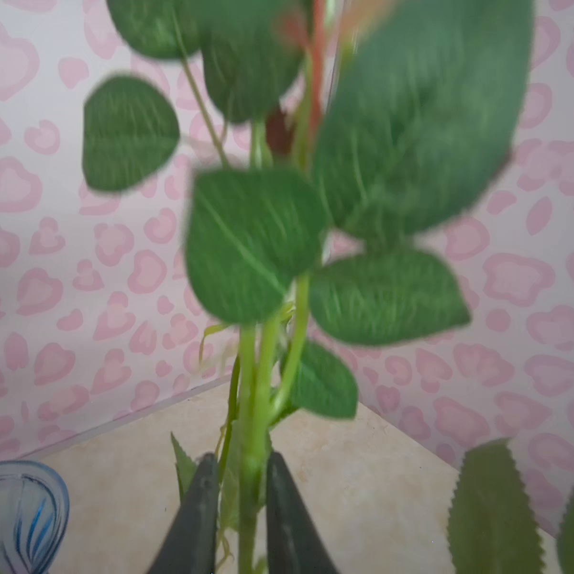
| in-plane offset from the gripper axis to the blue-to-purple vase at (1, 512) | 15.3 cm to the left, 12.5 cm down. |
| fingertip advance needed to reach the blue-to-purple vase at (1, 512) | 5.9 cm. |
